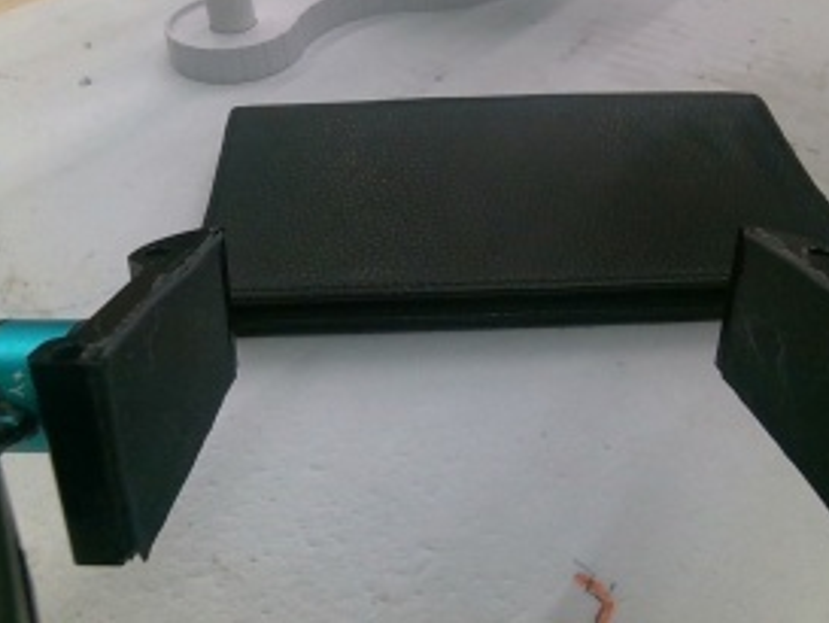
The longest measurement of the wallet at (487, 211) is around 19 cm.
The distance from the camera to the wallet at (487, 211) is 20 cm.
